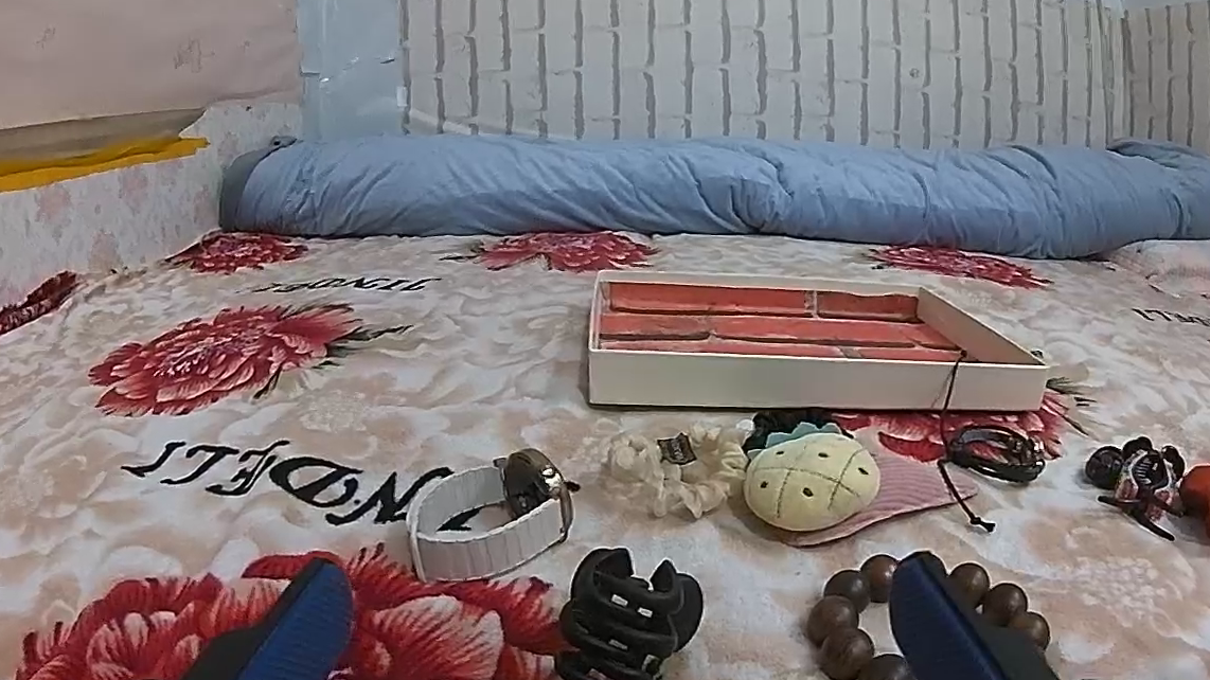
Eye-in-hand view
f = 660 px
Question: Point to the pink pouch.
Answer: x=925, y=495

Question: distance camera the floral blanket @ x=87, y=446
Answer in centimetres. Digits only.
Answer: 33.5

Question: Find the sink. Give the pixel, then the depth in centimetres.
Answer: not in this picture

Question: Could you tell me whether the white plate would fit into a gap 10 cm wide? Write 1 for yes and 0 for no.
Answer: not in frame

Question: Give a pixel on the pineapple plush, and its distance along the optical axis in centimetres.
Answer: x=807, y=488, 26.9 cm

